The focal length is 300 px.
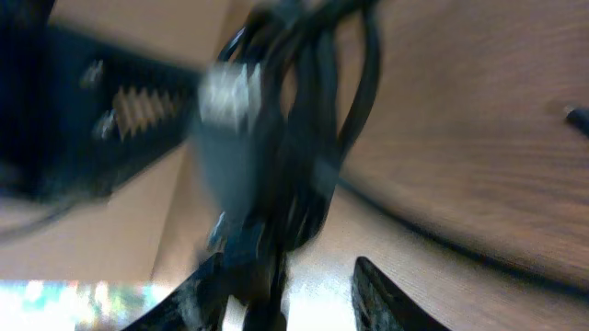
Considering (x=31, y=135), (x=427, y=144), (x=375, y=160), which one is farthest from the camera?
(x=375, y=160)

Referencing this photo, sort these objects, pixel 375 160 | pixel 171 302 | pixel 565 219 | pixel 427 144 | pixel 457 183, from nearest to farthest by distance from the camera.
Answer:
pixel 171 302 < pixel 565 219 < pixel 457 183 < pixel 427 144 < pixel 375 160

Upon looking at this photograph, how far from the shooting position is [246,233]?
0.104 m

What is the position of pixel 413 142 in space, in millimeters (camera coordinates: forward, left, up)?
(235, -96, 18)

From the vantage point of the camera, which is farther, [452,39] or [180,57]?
[180,57]

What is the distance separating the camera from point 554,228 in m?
0.154

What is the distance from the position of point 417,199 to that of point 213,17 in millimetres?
744

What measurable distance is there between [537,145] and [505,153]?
16 millimetres

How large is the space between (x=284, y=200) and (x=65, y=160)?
0.261 ft

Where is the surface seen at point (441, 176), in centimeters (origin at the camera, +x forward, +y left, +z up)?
(21.0, -10.5, -0.9)

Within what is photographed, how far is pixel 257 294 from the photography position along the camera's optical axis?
0.328 ft

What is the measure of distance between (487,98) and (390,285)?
0.178 meters

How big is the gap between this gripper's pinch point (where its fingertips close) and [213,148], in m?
0.059

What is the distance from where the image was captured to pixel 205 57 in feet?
2.532

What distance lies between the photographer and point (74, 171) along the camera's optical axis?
106mm

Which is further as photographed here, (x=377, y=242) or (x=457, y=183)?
(x=377, y=242)

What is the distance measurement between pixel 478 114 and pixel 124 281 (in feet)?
2.762

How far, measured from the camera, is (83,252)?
27.14 inches

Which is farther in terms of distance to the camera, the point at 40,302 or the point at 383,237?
the point at 40,302

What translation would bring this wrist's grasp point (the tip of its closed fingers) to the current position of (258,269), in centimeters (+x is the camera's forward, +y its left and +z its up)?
(0.1, 1.1, 0.1)

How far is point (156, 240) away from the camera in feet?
2.539

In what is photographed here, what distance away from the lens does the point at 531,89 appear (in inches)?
6.99

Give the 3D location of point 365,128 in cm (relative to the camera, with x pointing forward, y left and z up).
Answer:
(28.1, -6.9, 3.4)

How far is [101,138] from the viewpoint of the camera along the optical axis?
11.0 cm

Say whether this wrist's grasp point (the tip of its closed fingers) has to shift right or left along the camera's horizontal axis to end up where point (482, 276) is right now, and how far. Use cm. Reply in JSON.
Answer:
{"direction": "right", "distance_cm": 11.3}

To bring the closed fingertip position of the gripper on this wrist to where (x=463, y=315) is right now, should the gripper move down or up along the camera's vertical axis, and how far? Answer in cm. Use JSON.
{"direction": "down", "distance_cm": 5.6}

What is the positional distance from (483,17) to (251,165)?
0.692 ft
